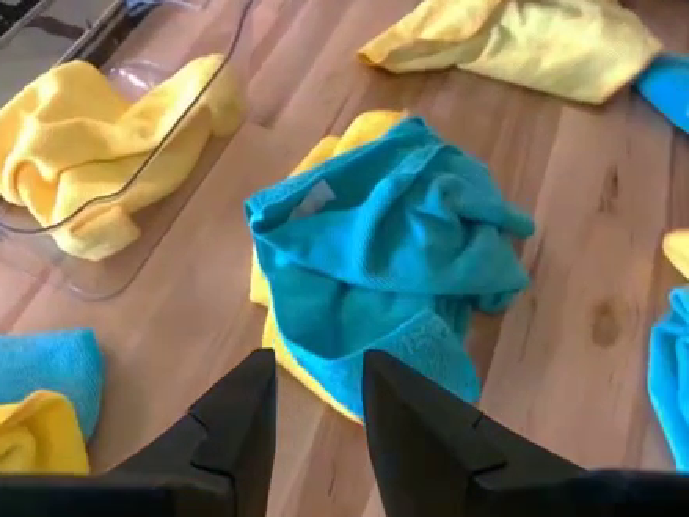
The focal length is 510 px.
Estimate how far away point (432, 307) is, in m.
0.30
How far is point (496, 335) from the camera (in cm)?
34.4
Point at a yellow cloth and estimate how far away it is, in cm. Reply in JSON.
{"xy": [568, 47], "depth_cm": 42.7}
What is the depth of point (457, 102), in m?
0.45
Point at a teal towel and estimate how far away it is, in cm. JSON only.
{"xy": [380, 228], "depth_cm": 31.2}
